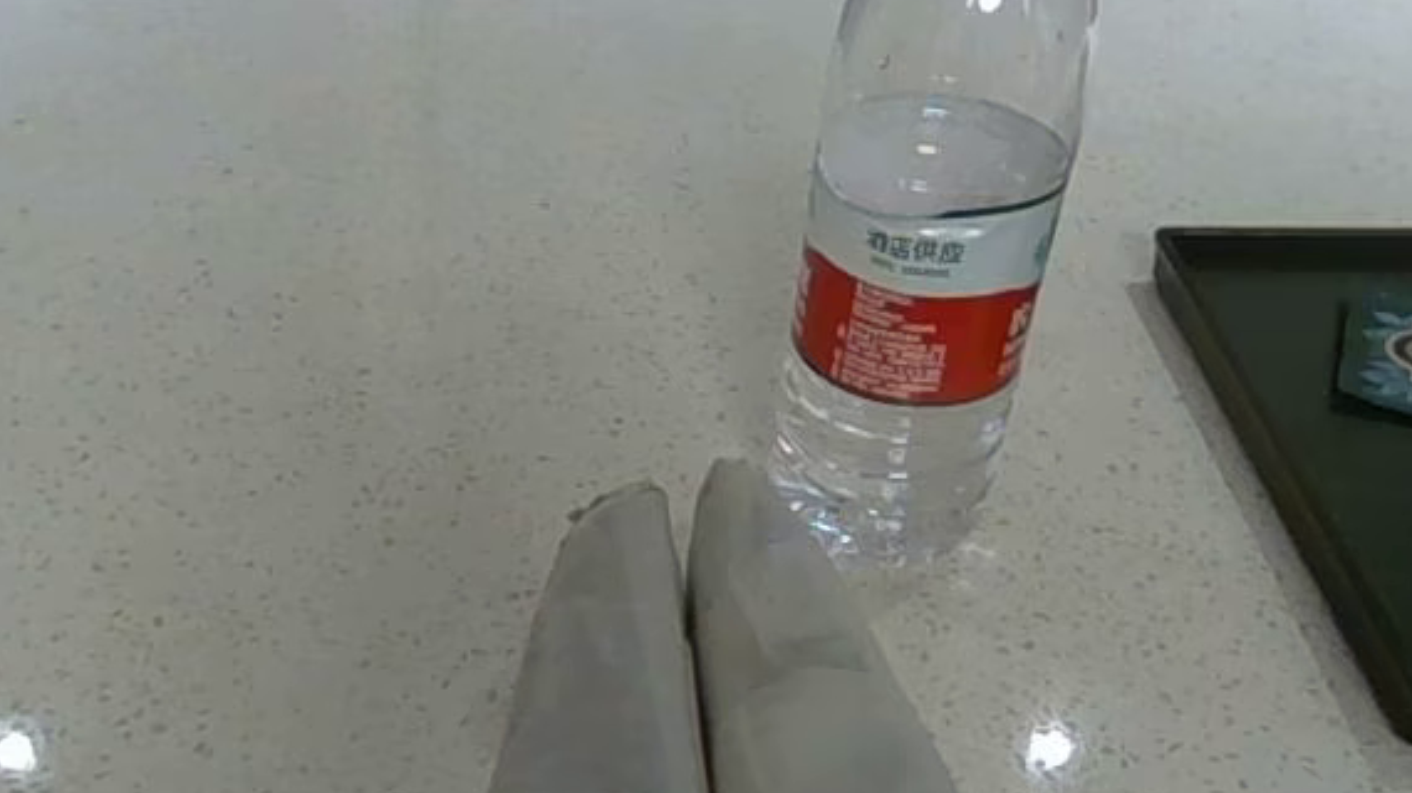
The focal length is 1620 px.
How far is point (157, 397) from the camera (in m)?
0.529
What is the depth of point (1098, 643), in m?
0.446
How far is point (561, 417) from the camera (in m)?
0.521
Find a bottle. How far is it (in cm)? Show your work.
Pixel: (964, 23)
Edge pixels: (821, 131), (1069, 169)
Size in the image = sqrt((1069 - 821)**2 + (169 - 131)**2) = 251 px
Actual size ~ 6.1 cm
Distance from the camera = focal length * actual size / size in the image = 1620 * 6.1 / 251 = 39.4 cm
